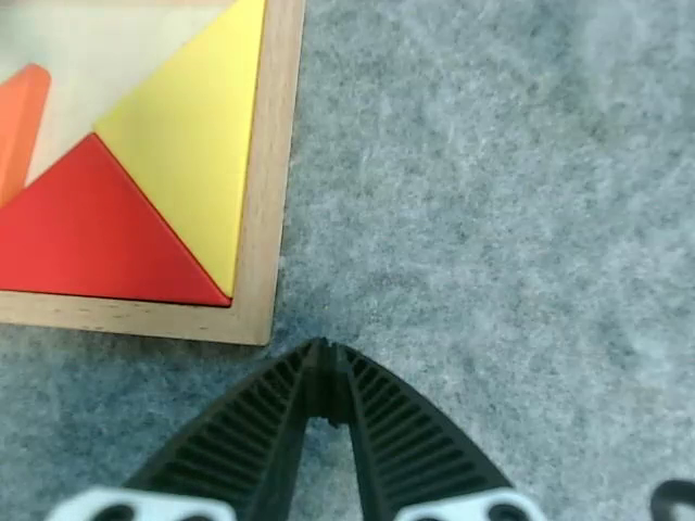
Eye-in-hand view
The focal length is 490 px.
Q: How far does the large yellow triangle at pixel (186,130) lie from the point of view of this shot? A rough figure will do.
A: roughly 0.14 meters
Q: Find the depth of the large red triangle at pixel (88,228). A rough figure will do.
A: roughly 0.14 meters
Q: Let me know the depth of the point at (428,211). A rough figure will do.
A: roughly 0.14 meters
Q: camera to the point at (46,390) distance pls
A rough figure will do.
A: roughly 0.14 meters
